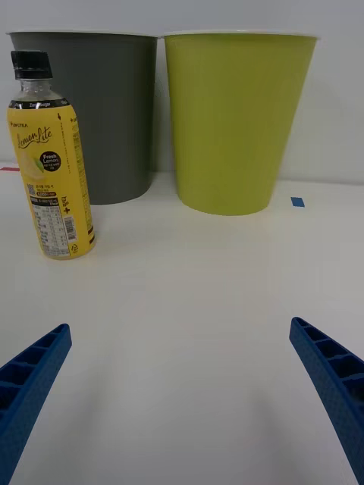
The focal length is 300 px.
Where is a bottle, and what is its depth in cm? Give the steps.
Location: (51, 181)
Opposite edges: (26, 51), (73, 258)
Apparent size = √((73 − 26)² + (258 − 51)²) = 212 px
Actual size ≈ 20.6 cm
Distance = focal length × actual size ÷ apparent size = 300 × 20.6 ÷ 212 = 29.2 cm
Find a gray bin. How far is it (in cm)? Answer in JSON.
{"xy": [106, 114], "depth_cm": 39.8}
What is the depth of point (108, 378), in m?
0.224
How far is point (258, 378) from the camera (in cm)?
22.7
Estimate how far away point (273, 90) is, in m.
0.355
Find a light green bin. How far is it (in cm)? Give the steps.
Location: (236, 117)
Opposite edges: (240, 33), (240, 214)
Apparent size = 214 − 33 = 181 px
Actual size ≈ 23.2 cm
Distance = focal length × actual size ÷ apparent size = 300 × 23.2 ÷ 181 = 38.5 cm
